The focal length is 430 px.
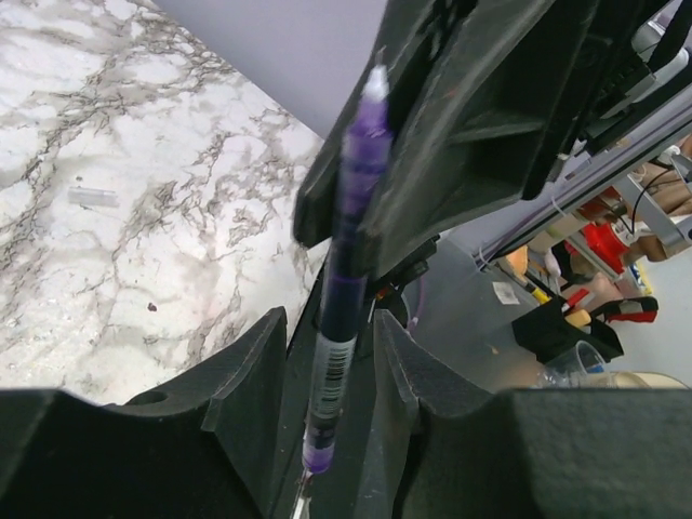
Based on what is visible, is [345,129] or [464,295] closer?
[345,129]

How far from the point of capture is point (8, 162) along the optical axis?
391 mm

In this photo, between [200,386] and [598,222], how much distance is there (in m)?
1.505

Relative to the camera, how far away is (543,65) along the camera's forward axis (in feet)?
0.384

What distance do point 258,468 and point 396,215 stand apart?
0.070 meters

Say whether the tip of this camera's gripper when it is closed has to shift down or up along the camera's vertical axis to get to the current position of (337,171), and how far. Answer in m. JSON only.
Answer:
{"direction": "up", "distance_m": 0.038}

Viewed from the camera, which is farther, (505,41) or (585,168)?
(585,168)

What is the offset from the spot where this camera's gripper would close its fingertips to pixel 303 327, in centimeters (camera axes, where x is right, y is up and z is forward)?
(-4.8, -5.4, 35.0)

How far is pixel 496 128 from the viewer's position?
0.113 meters

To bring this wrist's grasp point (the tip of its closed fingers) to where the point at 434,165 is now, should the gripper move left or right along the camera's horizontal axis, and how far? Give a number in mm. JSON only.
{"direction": "right", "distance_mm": 26}

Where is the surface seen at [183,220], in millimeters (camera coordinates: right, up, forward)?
(-187, 50, 476)

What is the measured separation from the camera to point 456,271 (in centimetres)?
77.9

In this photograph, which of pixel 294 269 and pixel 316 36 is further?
pixel 316 36

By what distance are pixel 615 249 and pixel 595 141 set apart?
42.21 inches

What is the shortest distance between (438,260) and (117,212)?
1.704 feet

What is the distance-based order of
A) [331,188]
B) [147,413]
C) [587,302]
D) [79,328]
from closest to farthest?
[147,413]
[331,188]
[79,328]
[587,302]

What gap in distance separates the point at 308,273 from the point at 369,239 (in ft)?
1.552

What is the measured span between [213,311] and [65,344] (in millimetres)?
134

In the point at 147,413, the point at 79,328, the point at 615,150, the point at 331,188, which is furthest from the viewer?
the point at 615,150

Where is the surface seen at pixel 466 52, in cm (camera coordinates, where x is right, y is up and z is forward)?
(2.5, 4.6, 9.0)

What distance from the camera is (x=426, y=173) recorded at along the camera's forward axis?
9.1cm

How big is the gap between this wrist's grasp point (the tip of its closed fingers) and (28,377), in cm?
29.5

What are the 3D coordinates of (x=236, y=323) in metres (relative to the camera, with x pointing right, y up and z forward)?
(-0.120, -0.062, 0.448)

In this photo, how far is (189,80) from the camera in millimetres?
614

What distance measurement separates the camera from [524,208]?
775 mm

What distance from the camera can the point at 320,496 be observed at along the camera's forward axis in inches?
15.76

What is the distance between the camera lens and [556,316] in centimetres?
72.9
